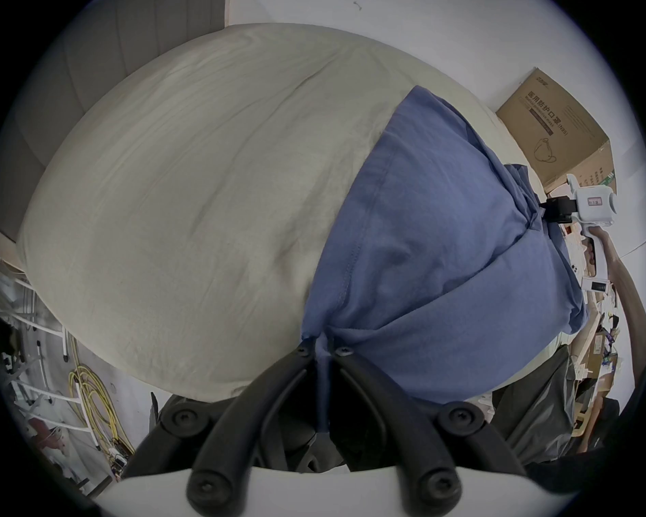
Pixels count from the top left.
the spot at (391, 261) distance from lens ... 0.119 metres
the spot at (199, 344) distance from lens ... 0.085 metres
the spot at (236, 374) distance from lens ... 0.083 metres
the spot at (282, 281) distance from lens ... 0.101 metres
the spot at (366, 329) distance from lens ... 0.106 metres
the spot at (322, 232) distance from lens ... 0.114 metres
